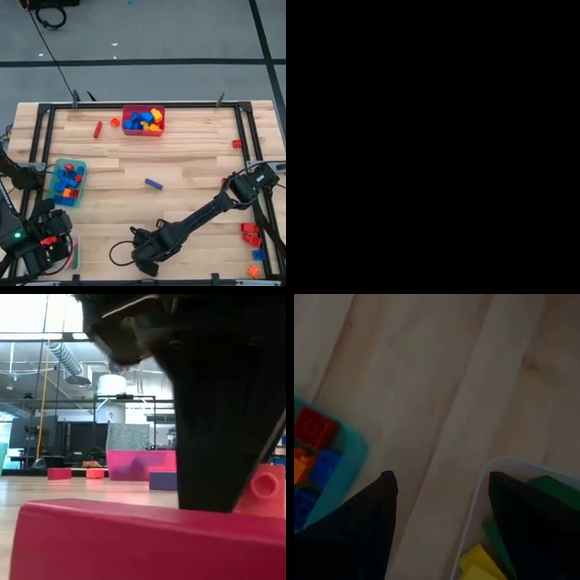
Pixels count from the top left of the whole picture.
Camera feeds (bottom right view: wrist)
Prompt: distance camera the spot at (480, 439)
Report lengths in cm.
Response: 24.0 cm.

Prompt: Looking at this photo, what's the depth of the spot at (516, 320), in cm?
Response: 24.8 cm.

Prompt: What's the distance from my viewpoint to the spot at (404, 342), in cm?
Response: 25.6 cm.

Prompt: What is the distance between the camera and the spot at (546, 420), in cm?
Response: 23.6 cm.

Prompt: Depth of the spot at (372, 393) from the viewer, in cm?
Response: 25.4 cm.

